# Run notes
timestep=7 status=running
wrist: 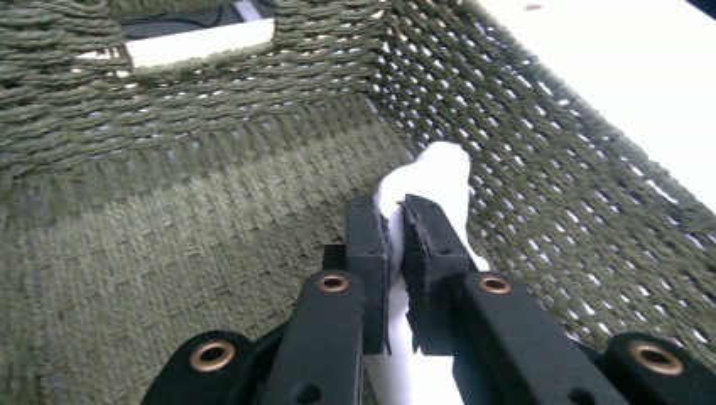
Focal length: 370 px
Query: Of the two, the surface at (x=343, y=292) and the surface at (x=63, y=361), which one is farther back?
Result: The surface at (x=63, y=361) is deeper.
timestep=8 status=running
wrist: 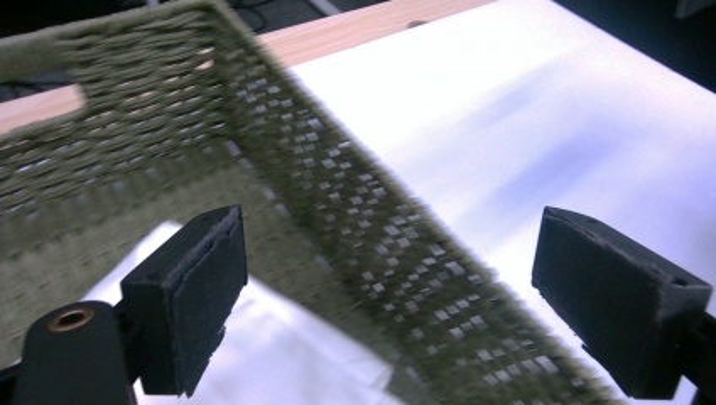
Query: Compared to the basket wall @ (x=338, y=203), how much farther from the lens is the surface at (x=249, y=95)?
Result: Depth difference is 3.4 centimetres.
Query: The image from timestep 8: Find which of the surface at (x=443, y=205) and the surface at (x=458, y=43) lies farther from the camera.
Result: The surface at (x=458, y=43) is further.
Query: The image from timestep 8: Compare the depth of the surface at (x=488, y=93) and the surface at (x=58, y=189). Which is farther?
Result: The surface at (x=488, y=93) is more distant.
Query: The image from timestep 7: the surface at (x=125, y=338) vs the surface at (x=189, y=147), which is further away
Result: The surface at (x=189, y=147) lies farther out.
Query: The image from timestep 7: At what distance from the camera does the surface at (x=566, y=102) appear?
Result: Close to 17.2 centimetres.
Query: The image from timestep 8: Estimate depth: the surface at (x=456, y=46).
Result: The camera is 47.4 centimetres from the surface at (x=456, y=46).
